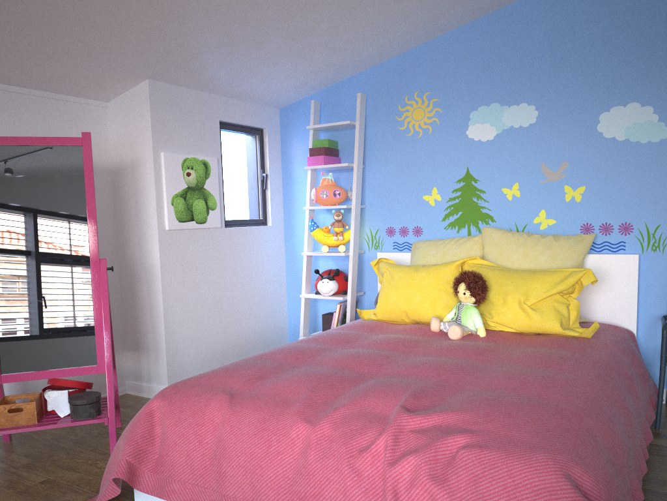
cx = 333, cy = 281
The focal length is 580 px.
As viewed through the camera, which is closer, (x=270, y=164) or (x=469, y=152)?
(x=469, y=152)

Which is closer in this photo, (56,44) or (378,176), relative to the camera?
(56,44)

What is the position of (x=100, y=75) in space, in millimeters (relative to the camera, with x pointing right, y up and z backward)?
(-1225, 1084, -3034)

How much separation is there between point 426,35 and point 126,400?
9.33 ft

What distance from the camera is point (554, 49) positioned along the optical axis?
3.21 metres

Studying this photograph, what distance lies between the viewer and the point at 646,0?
296 centimetres

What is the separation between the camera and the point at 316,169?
3.97 m

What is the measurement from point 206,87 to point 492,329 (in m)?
2.21

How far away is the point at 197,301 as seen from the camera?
11.8 feet

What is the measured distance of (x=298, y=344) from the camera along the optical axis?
2.75 m

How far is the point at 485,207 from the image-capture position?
3.51 meters

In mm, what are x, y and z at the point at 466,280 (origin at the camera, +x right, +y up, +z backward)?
(634, 10, -2758)

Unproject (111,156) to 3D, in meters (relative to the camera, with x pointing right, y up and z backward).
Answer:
(-1.33, 0.75, -3.44)

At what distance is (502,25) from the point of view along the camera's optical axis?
3342 mm

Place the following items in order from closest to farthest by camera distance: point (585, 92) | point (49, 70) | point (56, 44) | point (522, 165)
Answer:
point (56, 44) < point (49, 70) < point (585, 92) < point (522, 165)

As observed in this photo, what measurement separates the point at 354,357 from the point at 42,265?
151 centimetres

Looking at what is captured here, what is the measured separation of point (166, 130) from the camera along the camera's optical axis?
3.33 m

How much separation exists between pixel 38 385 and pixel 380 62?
2819 mm

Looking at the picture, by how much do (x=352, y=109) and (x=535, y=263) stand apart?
5.50ft

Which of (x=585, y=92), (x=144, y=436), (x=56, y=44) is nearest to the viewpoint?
(x=144, y=436)

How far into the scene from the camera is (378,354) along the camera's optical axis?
243cm

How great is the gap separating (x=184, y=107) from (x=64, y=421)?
6.21 feet

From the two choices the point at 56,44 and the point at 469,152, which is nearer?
the point at 56,44
